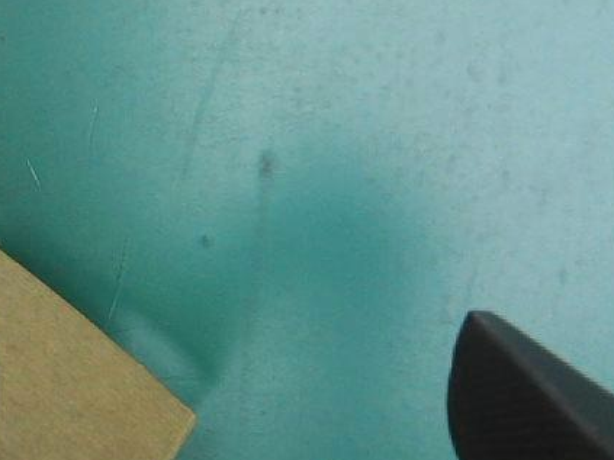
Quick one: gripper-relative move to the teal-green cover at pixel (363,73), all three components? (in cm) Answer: Right 5.4 cm / up 1.2 cm / forward 16.2 cm.
